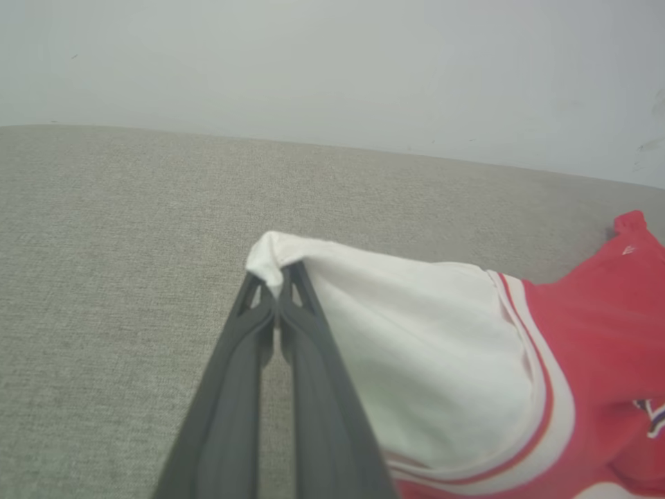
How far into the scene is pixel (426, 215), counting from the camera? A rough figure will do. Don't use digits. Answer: Thirty-two centimetres
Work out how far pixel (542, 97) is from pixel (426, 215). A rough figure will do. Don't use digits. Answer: Forty-seven centimetres
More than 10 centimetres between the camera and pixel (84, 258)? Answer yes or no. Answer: Yes
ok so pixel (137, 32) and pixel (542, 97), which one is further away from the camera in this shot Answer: Pixel (542, 97)
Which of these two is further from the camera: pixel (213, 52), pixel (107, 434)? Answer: Pixel (213, 52)
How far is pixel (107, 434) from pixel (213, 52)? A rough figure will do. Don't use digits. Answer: Fifty-four centimetres
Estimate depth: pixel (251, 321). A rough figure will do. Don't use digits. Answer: Eight centimetres
